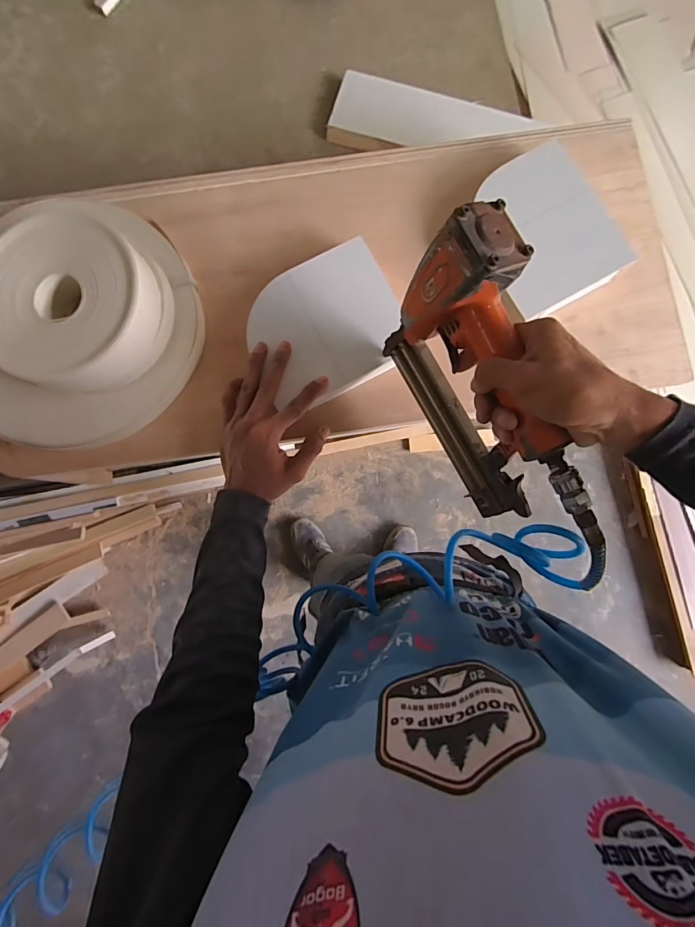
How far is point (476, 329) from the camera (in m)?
0.343
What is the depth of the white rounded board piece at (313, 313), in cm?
46.3
